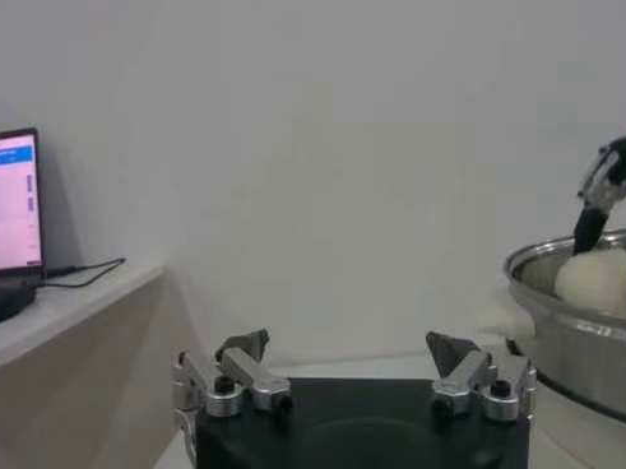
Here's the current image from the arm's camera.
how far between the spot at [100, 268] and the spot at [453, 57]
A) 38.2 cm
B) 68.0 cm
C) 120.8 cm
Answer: B)
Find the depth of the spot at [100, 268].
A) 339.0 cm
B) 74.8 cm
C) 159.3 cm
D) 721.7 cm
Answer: B)
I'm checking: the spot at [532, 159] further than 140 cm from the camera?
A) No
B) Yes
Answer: A)
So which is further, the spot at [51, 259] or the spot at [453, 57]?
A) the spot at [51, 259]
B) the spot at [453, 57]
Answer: A)
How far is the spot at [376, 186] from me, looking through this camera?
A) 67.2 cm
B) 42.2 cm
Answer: A)
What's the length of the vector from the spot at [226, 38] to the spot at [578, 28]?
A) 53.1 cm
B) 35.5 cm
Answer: A)
